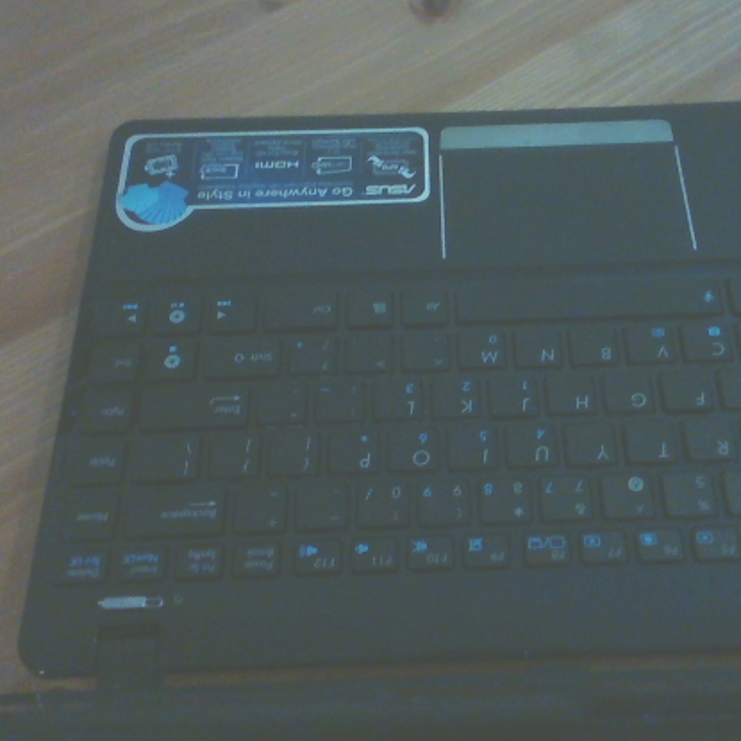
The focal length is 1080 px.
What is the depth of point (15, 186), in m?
0.395
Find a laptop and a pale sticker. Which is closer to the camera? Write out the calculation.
Laptop: pixel (524, 418), depth ≈ 32.8 cm
Pale sticker: pixel (274, 181), depth ≈ 37.3 cm
Depths: 32.8 < 37.3
Answer: laptop
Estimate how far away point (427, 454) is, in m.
0.323
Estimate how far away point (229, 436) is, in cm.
32.6
